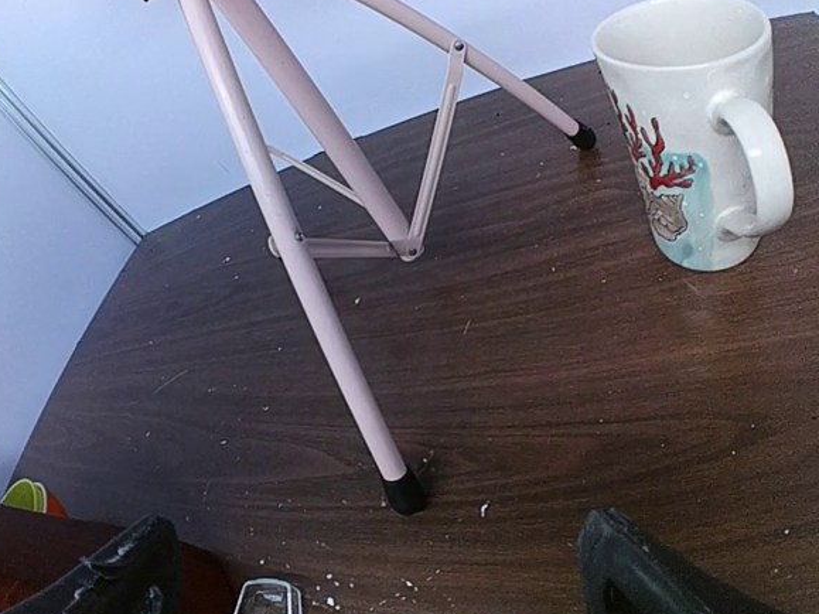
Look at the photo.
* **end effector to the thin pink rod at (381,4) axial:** 232 mm
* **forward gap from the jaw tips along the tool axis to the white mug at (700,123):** 118 mm
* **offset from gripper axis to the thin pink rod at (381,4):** 3 mm right, 143 mm up
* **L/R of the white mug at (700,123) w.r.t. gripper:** right
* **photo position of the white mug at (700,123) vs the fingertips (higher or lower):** higher
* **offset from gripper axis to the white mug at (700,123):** 140 mm right, 87 mm up
